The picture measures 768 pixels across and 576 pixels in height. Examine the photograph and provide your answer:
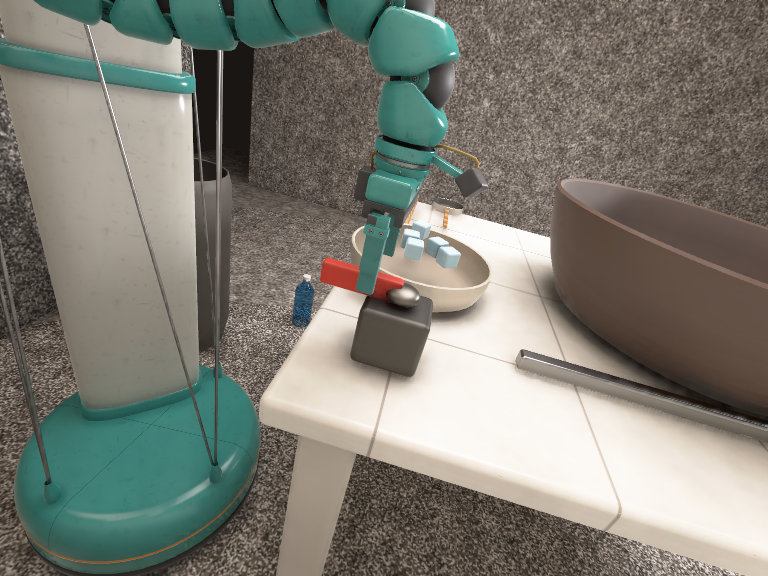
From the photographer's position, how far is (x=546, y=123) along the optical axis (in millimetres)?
2709

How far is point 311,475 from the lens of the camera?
0.586 m

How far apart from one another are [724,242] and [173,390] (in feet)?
5.099

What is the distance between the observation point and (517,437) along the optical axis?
500mm

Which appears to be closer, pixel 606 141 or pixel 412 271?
pixel 412 271

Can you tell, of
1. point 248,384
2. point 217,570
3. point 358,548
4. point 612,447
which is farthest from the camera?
point 248,384

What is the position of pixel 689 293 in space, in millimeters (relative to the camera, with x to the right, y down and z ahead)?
(449, 8, 555)

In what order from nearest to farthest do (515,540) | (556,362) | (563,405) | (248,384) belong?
1. (563,405)
2. (556,362)
3. (515,540)
4. (248,384)

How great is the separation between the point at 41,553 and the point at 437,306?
101.4 centimetres

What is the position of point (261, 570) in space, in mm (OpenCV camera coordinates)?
(-303, 699, 935)

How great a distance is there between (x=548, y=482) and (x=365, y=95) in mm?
2938

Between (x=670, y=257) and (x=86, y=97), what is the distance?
96.2cm

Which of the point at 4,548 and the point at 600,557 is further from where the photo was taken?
the point at 600,557

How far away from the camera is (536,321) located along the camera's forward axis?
78.6 centimetres

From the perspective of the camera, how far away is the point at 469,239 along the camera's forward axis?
1.133 metres

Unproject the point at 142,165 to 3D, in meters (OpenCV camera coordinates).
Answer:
(-0.463, -0.235, 0.725)

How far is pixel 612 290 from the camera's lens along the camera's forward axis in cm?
65.9

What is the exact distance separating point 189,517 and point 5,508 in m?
0.496

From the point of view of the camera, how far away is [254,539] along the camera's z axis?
0.990 meters

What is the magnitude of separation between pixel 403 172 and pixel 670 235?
104.0cm

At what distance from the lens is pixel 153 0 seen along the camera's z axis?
0.379 metres

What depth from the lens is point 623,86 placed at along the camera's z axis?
2.530 m

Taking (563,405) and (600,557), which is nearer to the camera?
(563,405)
